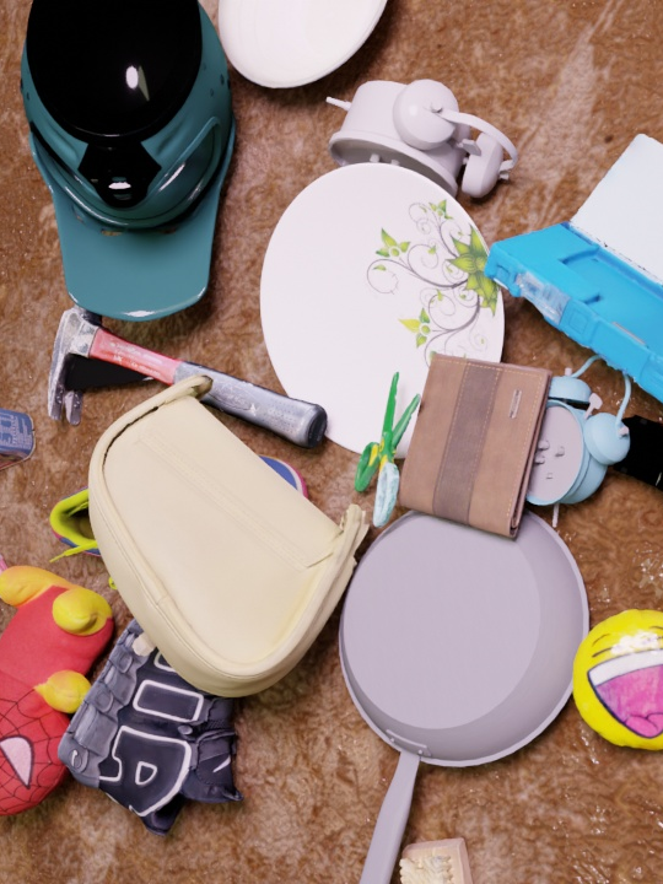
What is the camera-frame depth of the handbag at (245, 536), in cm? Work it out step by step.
Edges: (97, 442), (321, 632)
Physical size parallel to the image plane ≈ 22.4 cm
Apparent size = sqrt((321 - 97)^2 + (632 - 442)^2) = 294 px
Focal length ≈ 1130 px
Distance = focal length * physical size / apparent size = 1130 * 22.4 / 294 = 86.1 cm
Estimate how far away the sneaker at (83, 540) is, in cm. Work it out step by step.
Edges: (52, 529), (304, 480)
Physical size parallel to the image plane ≈ 21.7 cm
Apparent size = sqrt((304 - 52)^2 + (529 - 480)^2) = 257 px
Distance = focal length * physical size / apparent size = 1130 * 21.7 / 257 = 95.4 cm
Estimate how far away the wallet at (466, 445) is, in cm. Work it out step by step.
Edges: (490, 362), (455, 523)
Physical size parallel to the image plane ≈ 11.9 cm
Apparent size = sqrt((490 - 455)^2 + (523 - 362)^2) = 165 px
Distance = focal length * physical size / apparent size = 1130 * 11.9 / 165 = 81.5 cm
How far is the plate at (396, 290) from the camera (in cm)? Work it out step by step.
Edges: (294, 198), (421, 394)
Physical size parallel to the image plane ≈ 18.4 cm
Apparent size = sqrt((421 - 294)^2 + (394 - 198)^2) = 234 px
Distance = focal length * physical size / apparent size = 1130 * 18.4 / 234 = 88.9 cm
